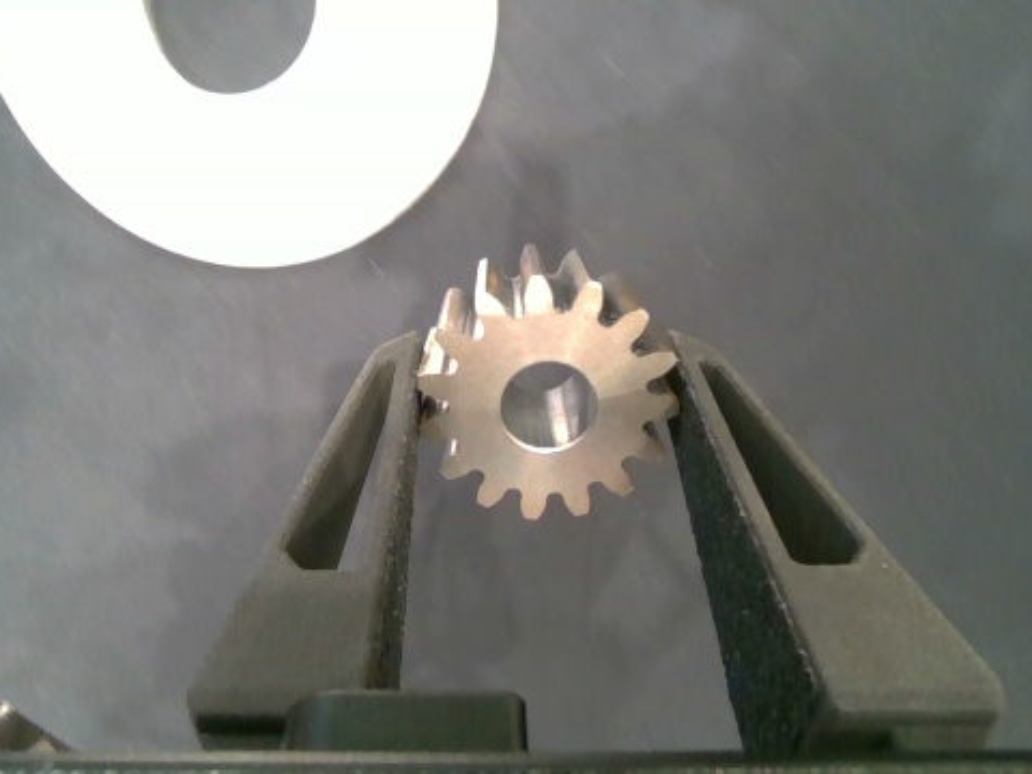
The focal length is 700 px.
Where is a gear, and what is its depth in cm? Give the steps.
Position in the image: (555, 405)
Edges: (425, 349), (665, 417)
Size in the image = √((665 − 425)² + (417 − 349)²) = 249 px
True size ≈ 3.9 cm
Distance = focal length × true size / size in the image = 700 × 3.9 / 249 = 11.0 cm
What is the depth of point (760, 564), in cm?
7.6
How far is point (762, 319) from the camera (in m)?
0.208
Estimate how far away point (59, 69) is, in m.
0.190
